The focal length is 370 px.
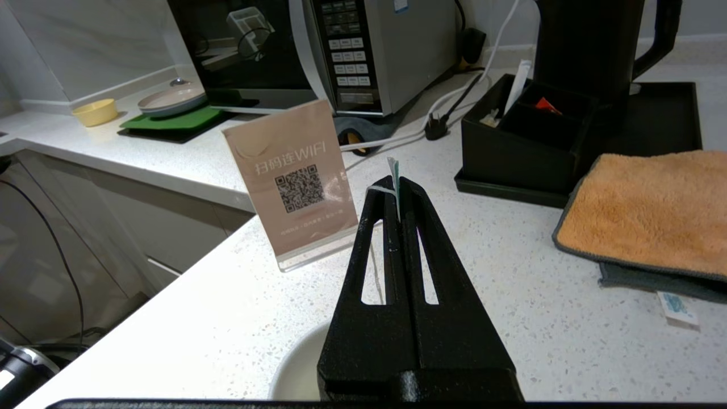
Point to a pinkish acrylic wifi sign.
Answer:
(295, 182)

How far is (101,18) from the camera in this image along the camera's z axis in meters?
1.167

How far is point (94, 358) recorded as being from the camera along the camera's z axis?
1.114 feet

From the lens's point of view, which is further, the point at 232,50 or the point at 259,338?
the point at 232,50

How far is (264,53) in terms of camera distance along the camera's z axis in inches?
25.87

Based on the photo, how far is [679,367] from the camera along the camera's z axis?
0.244 metres

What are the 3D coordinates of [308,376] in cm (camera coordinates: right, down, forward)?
(-2.8, 8.5, 18.8)

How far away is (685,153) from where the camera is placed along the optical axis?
1.222 feet

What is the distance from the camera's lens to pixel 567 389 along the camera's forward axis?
243 mm

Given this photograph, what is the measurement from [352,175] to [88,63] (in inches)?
45.48

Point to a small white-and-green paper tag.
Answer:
(393,174)

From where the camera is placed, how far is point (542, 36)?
0.490 metres

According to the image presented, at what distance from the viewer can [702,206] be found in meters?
0.315

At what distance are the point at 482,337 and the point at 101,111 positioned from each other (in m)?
1.251

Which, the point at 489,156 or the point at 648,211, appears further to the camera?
the point at 489,156

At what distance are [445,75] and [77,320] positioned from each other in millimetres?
1557

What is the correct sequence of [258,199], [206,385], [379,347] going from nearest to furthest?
1. [379,347]
2. [206,385]
3. [258,199]

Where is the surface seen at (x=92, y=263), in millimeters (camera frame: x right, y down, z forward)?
(-1016, 200, 1383)

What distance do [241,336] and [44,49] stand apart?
125.8 centimetres
